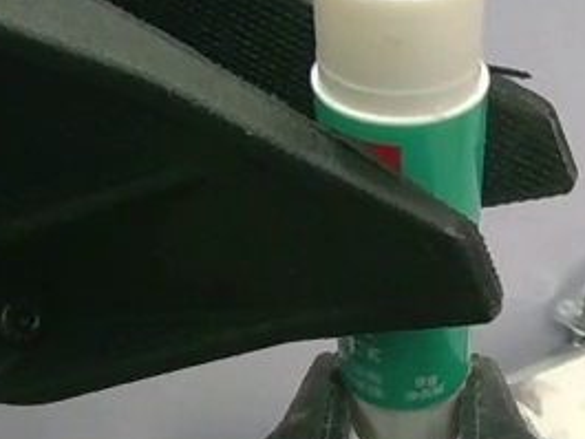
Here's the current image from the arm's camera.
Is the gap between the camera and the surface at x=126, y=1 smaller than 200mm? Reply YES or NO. YES
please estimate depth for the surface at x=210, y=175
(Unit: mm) 100mm
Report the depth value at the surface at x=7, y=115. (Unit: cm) 11.1cm
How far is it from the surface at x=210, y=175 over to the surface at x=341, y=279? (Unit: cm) 1.9cm
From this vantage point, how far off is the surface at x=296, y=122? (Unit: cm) 9.5cm
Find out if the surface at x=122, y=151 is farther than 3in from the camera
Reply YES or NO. YES
